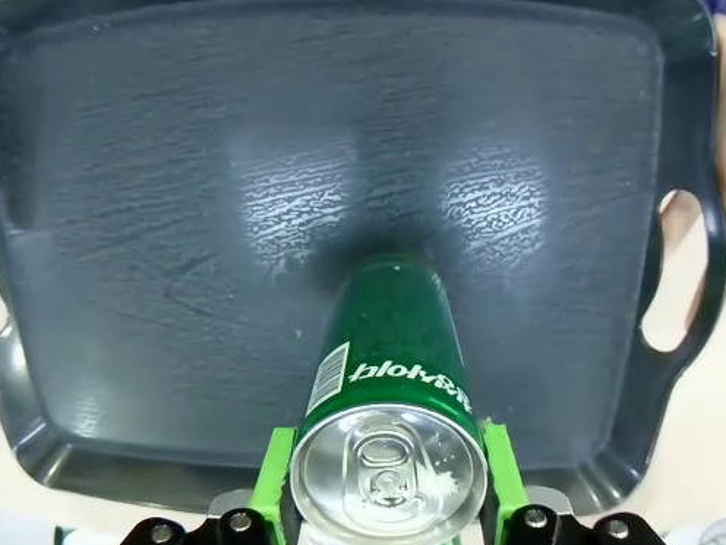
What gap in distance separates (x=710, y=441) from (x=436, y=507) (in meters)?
0.552

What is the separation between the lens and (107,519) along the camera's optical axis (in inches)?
22.35

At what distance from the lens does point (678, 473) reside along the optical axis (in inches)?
20.14

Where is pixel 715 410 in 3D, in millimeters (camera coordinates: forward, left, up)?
(483, -390, -153)

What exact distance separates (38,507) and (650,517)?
799mm

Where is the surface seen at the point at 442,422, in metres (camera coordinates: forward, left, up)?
(0.118, -0.018, -0.035)

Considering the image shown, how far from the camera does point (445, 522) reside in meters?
0.123

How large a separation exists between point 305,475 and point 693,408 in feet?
1.723

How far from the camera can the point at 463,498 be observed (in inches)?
4.79

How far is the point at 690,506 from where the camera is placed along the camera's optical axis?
1.739ft

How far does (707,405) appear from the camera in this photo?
481mm

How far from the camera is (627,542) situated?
93mm

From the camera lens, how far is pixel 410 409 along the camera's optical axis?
11.8 cm
